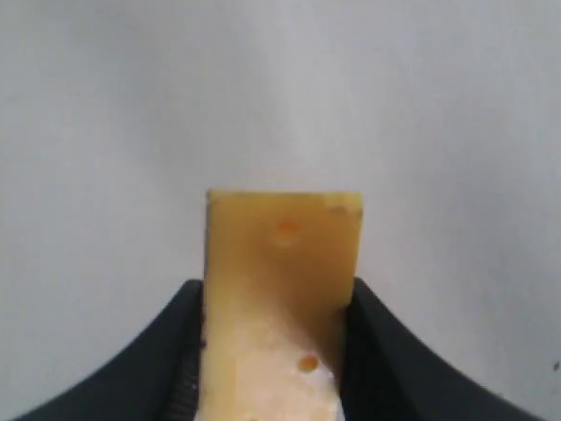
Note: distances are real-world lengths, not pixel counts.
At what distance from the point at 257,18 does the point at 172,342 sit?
0.133m

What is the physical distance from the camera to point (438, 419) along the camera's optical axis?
6.7cm

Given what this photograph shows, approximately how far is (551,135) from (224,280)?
5.44 inches

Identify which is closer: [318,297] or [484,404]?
[484,404]

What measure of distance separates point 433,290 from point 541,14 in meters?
0.116

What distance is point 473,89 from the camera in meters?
0.173

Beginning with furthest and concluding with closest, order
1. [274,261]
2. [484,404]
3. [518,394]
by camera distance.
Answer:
[518,394] > [274,261] > [484,404]

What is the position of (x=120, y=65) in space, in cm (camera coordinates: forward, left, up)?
(17.2, 6.0, 5.4)

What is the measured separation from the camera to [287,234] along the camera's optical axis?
9.7cm

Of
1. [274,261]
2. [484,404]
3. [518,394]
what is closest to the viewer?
[484,404]

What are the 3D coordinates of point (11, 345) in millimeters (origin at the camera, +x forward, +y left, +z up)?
(154, 87, -44)

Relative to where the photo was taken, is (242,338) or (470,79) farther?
(470,79)

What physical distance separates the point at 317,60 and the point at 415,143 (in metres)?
0.047

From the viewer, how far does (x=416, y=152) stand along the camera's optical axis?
0.551ft

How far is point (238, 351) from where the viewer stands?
0.332 ft

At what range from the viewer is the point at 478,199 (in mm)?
165

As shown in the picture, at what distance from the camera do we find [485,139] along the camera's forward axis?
0.556 ft

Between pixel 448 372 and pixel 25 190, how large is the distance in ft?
0.481

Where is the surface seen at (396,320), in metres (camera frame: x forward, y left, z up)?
(0.102, -0.025, -0.024)

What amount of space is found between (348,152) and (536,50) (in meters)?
0.083

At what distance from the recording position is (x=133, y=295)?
0.157 metres

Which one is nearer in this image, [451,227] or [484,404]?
[484,404]

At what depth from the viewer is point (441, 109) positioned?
6.74 inches
